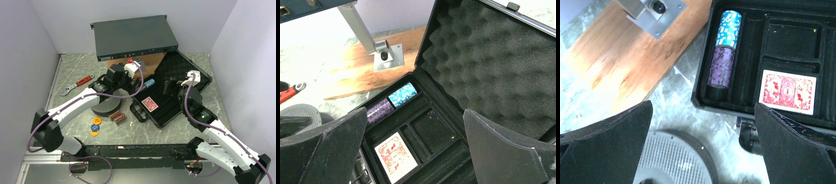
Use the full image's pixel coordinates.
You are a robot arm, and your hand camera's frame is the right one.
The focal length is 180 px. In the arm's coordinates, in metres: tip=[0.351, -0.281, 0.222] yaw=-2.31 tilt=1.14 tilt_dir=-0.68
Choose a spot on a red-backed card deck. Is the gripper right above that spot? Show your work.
Red-backed card deck: at (787, 92)
Going straight down, the gripper lands at: (720, 119)
Error right in the image ≈ 0.120 m
Error up in the image ≈ 0.045 m
Image right, in the arm's axes = (cos(yaw), sin(yaw)) = (cos(-2.31), sin(-2.31)) = (-0.674, -0.739)
Image up, in the arm's axes = (-sin(yaw), cos(yaw)) = (0.739, -0.674)
Move = error right * image right + error up * image up = 0.120 * (-0.674, -0.739) + 0.045 * (0.739, -0.674) = (-0.048, -0.119) m
New position = tip + move = (0.351, -0.281) + (-0.048, -0.119) = (0.303, -0.400) m
Distance to move = sqrt((-0.048)^2 + (-0.119)^2) = 0.128 m
Lined up (within 0.02 m)? 0.128 >= 0.02, so no
